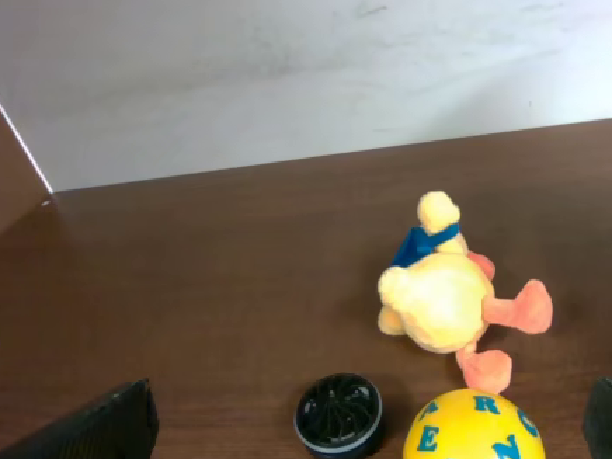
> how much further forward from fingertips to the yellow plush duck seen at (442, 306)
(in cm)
16.8 cm
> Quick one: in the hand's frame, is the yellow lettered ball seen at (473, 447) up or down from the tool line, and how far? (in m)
down: 0.101 m
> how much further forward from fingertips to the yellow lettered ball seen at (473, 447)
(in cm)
7.3 cm
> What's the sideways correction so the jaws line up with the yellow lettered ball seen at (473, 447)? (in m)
right: 0.046 m
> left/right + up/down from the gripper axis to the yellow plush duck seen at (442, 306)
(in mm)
right: 43 mm / down: 89 mm
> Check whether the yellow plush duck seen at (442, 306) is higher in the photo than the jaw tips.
yes
